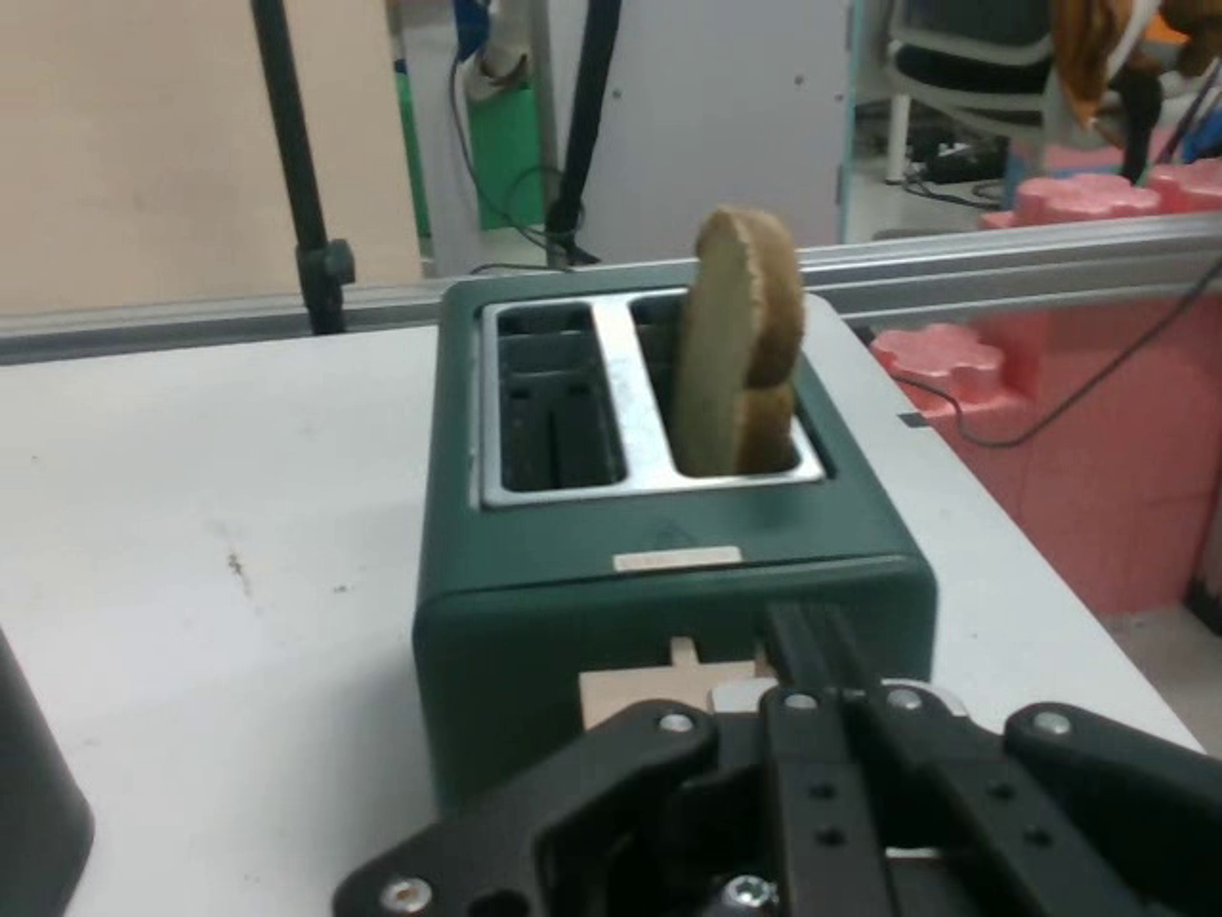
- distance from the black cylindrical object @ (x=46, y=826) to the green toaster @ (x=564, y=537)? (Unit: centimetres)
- 21.8 centimeters
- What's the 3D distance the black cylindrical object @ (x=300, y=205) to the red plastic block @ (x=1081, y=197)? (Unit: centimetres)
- 76.5 centimeters
